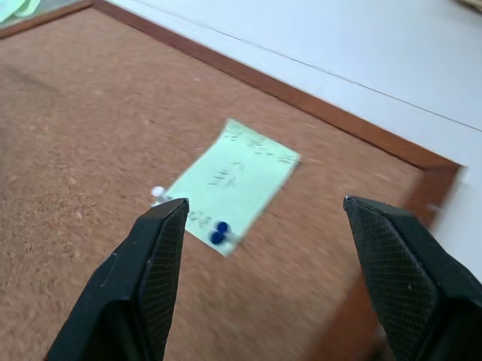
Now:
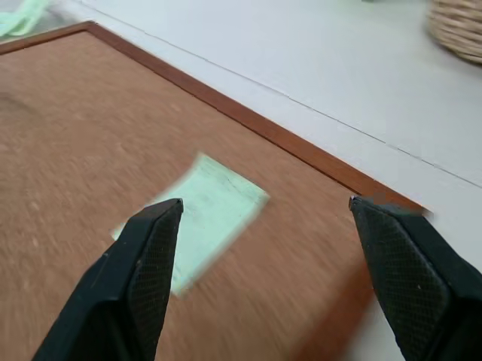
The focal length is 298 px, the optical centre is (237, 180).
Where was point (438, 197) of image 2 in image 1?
[467, 152]
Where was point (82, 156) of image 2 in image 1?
[110, 131]
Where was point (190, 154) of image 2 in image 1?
[217, 123]
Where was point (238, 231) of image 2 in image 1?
[274, 193]
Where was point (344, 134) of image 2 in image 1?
[367, 97]
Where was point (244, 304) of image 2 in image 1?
[289, 260]
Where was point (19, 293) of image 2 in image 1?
[71, 261]
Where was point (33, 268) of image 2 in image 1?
[81, 238]
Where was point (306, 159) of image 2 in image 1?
[332, 122]
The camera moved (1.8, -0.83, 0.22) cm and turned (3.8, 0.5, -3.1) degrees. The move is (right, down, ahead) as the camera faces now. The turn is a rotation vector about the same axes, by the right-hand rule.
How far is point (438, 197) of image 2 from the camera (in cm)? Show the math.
Same point in image 1: (467, 152)
Lens distortion: small
Corrected for the turn = (467, 152) rotated by (-3.8, -0.5, 3.1) degrees = (463, 184)
Shift in x = 463 − 438 = 25 px
Pixels from centre = 463 − 237 = 226 px
Depth = (focal length × move right − pixels from centre × move ahead) / shift = (298 × 1.8 − 226 × 0.22) / 25 = (536.4 − 49.72) / 25 = 486.68 / 25 = 19.5 cm
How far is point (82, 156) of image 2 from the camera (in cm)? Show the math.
Same point in image 1: (110, 131)
Lens distortion: small
Corrected for the turn = (110, 131) rotated by (-3.8, -0.5, 3.1) degrees = (110, 144)
Shift in x = 110 − 82 = 28 px
Pixels from centre = 110 − 237 = -127 px
Depth = (focal length × move right − pixels from centre × move ahead) / shift = (298 × 1.8 − (-127) × 0.22) / 28 = (536.4 − (-27.94)) / 28 = 564.34 / 28 = 20.2 cm
